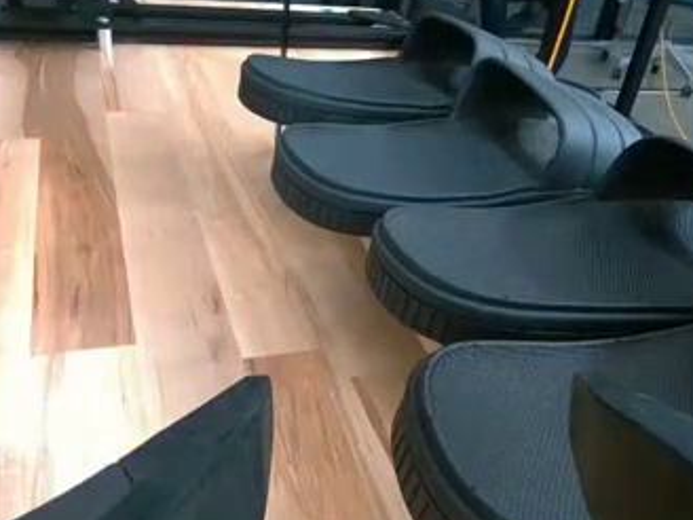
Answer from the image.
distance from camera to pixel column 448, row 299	23.8 centimetres.
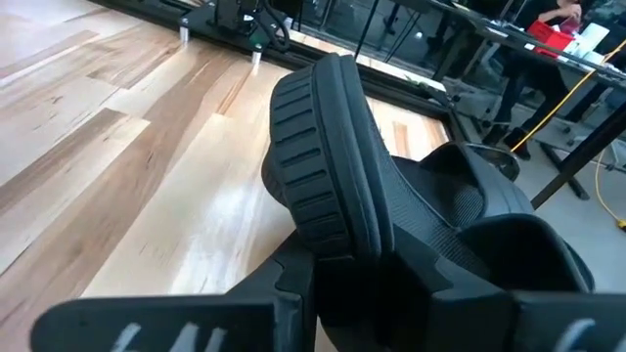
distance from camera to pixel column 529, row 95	293.8 centimetres.
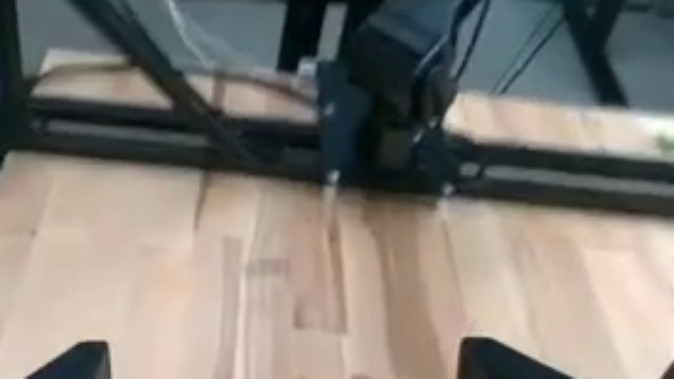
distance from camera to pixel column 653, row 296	73.5 centimetres.
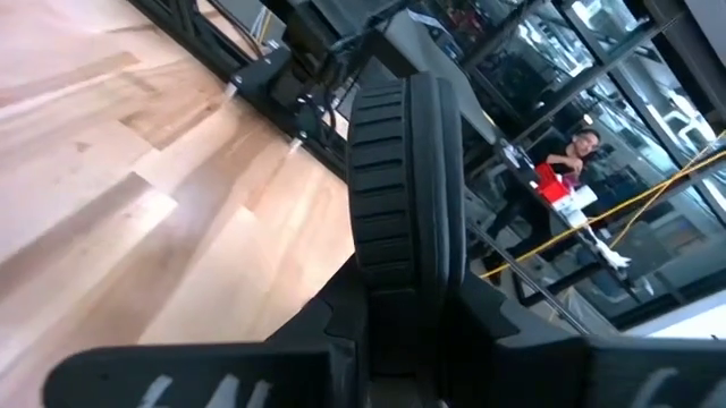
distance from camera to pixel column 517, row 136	357.5 centimetres.
